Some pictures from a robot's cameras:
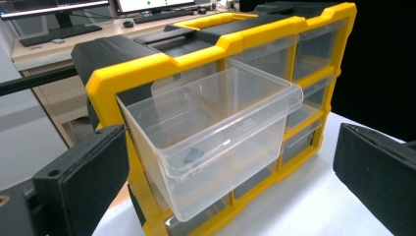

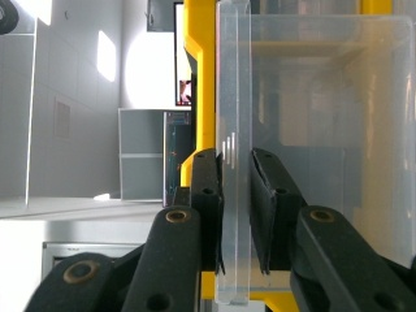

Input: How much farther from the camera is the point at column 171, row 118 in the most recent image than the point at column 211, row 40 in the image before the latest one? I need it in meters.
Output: 1.494
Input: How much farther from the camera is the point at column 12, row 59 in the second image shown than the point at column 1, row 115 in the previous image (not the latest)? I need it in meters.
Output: 1.009
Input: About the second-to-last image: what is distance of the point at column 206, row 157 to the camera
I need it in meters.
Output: 0.121
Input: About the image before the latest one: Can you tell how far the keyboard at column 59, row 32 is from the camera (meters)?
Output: 1.358
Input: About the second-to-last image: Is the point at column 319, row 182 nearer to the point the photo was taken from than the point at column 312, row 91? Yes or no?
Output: no
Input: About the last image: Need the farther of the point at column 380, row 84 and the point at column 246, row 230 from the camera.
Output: point at column 380, row 84
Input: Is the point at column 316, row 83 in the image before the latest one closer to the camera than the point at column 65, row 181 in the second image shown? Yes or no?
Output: yes
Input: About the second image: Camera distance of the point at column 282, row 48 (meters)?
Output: 0.118
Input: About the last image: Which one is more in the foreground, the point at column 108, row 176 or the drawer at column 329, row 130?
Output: drawer at column 329, row 130
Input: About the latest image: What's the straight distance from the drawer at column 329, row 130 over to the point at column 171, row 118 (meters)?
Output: 1.632
